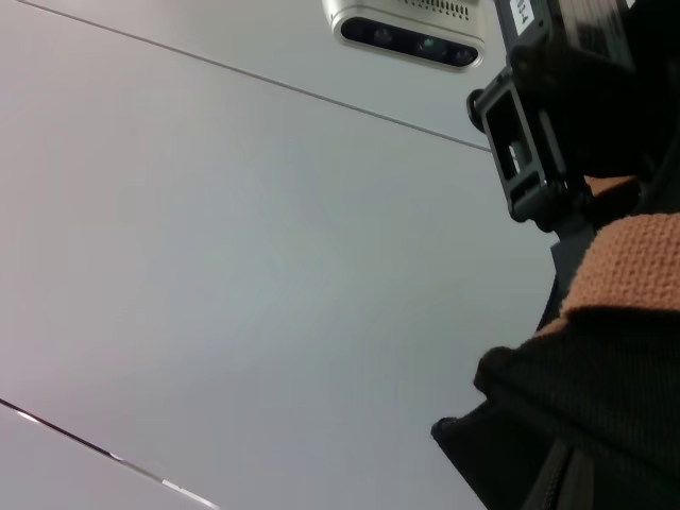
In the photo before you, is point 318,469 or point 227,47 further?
point 227,47

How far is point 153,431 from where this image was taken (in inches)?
20.38

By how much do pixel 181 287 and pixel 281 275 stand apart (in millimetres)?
85

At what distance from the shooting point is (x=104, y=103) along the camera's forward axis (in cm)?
61.3

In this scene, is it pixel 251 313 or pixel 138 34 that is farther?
pixel 138 34

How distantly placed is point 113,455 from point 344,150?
0.316 metres

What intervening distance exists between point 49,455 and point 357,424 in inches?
9.71

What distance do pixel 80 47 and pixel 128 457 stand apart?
393mm

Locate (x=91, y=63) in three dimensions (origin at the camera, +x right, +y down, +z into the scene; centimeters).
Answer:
(-23.2, -18.8, 62.9)

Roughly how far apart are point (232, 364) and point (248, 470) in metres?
0.082

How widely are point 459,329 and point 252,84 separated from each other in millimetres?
295

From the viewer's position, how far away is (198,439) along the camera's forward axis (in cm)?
51.3

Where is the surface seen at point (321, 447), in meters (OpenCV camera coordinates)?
(-0.009, 0.147, 0.500)

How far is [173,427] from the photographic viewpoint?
0.517 m

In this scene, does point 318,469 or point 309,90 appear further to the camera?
point 309,90

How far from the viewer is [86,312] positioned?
549 mm

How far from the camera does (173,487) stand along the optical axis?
50.1cm

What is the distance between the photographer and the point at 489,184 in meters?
0.554

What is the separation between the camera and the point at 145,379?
1.737 ft

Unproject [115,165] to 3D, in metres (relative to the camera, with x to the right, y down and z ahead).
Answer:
(-0.197, -0.084, 0.590)

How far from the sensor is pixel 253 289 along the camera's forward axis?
542mm
